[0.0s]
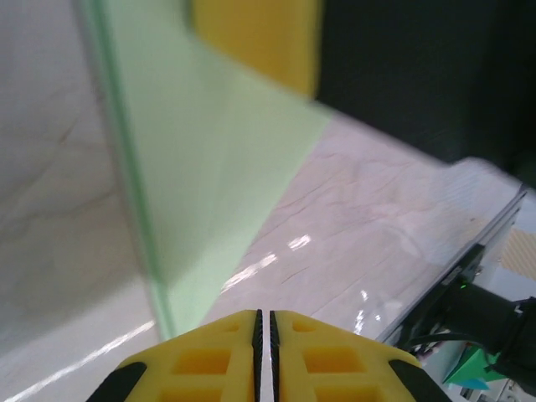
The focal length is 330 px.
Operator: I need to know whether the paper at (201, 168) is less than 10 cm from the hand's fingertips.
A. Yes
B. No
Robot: A
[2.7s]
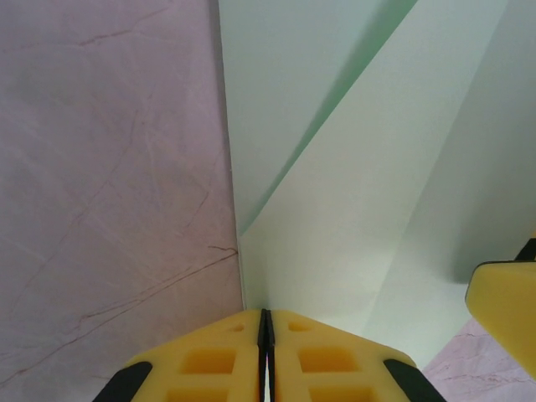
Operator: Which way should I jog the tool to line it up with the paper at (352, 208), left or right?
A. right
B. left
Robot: A
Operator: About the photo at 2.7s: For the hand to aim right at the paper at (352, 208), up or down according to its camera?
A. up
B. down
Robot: A
